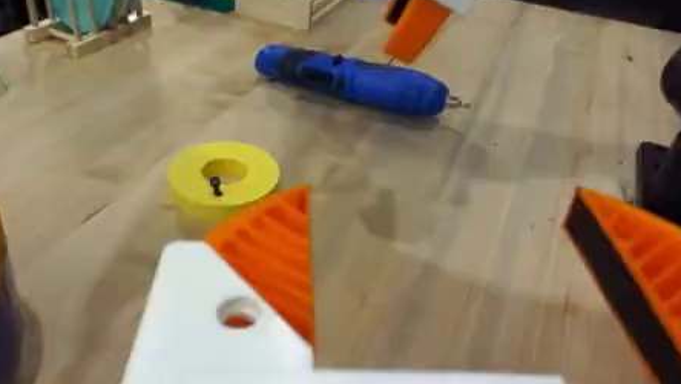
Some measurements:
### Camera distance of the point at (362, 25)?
30.1 in

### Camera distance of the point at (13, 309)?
10.8 in

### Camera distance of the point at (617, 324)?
14.9 in

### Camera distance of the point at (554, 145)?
21.7 in

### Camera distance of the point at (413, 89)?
21.5 in

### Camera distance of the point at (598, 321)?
14.9 in

